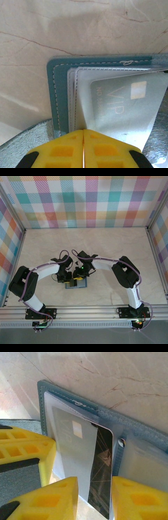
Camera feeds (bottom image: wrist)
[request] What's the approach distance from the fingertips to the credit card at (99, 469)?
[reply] roughly 13 mm
